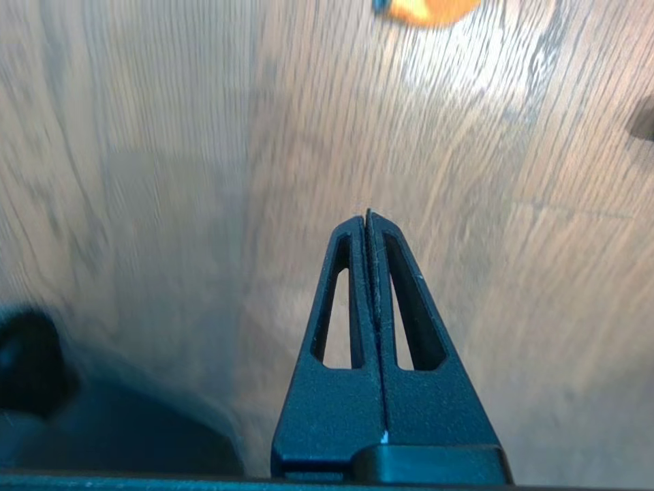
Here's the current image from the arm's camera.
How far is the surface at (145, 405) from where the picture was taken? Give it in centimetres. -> 46.5 centimetres
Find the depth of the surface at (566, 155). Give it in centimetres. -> 40.7 centimetres
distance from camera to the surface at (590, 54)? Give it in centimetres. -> 37.2 centimetres
